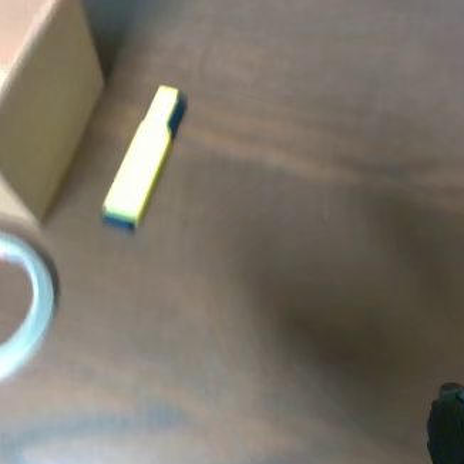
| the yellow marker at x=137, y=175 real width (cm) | 3 |
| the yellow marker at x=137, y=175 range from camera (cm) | 33 |
